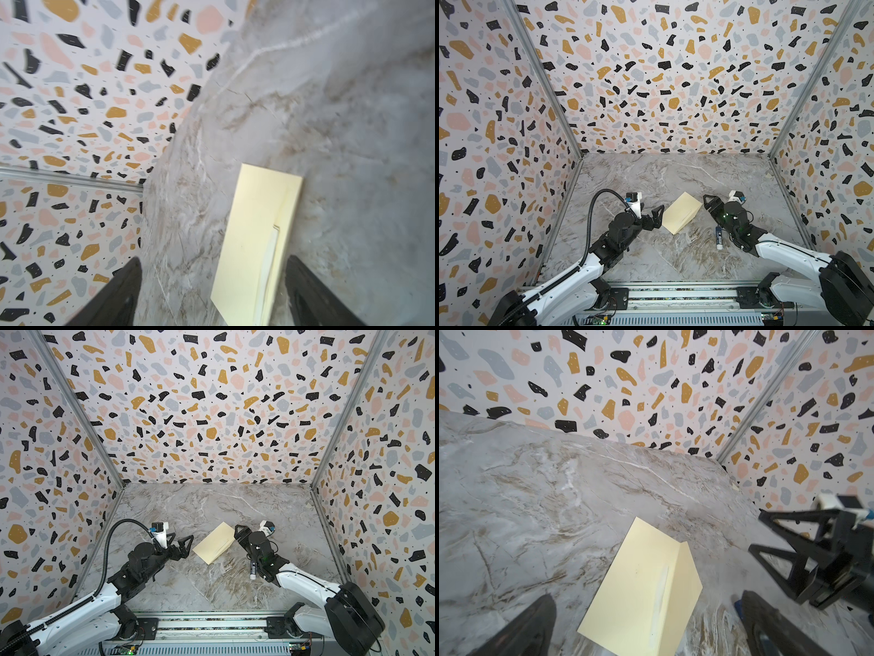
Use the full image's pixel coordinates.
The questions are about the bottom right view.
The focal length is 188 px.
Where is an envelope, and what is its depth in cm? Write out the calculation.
Location: (639, 591)
Opposite edges: (605, 574), (689, 618)
Span in pixels = sqrt((689 - 605)**2 + (618 - 574)**2) = 95 px
True span ~ 15.2 cm
Depth = focal length * true span / span in pixels = 188 * 15.2 / 95 = 30.1 cm
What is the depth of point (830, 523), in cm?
21.2
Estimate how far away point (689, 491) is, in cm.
57.1
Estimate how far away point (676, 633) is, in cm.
28.3
